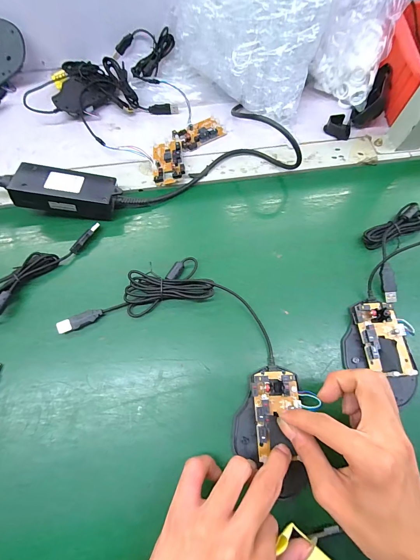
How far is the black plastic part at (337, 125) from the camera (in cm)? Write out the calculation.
Opposite edges: (323, 127), (350, 127)
Physical span ≈ 4.3 cm
Apparent span = 350 - 323 = 27 px
Focal length ≈ 270 px
Distance = focal length * physical span / apparent span = 270 * 4.3 / 27 = 43.0 cm
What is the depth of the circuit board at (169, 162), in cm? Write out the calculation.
Opposite edges: (169, 141), (169, 184)
Physical span ≈ 6.2 cm
Apparent span = 184 - 141 = 43 px
Distance = focal length * physical span / apparent span = 270 * 6.2 / 43 = 38.9 cm
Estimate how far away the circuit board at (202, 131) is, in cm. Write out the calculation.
Opposite edges: (173, 139), (219, 123)
Physical span ≈ 7.5 cm
Apparent span = sqrt((219 - 173)^2 + (139 - 123)^2) = 49 px
Distance = focal length * physical span / apparent span = 270 * 7.5 / 49 = 41.3 cm
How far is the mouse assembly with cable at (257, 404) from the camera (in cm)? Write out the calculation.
Opposite edges: (74, 315), (306, 485)
Physical span ≈ 30.4 cm
Apparent span = sqrt((306 - 74)^2 + (485 - 315)^2) = 288 px
Distance = focal length * physical span / apparent span = 270 * 30.4 / 288 = 28.5 cm
